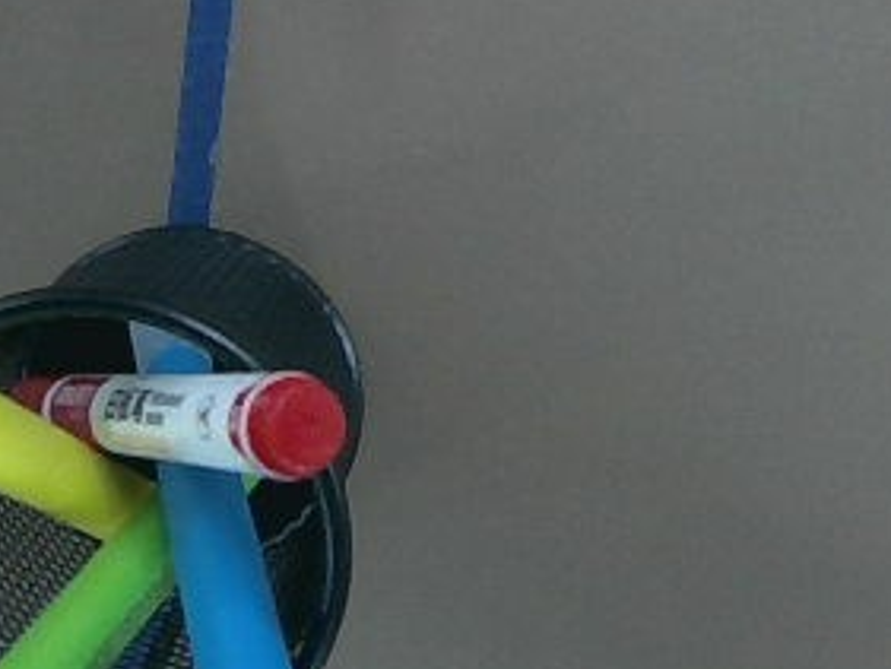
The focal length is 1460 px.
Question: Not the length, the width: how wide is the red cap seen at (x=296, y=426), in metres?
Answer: 0.015 metres

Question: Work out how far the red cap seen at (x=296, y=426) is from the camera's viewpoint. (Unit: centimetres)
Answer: 21.2 centimetres

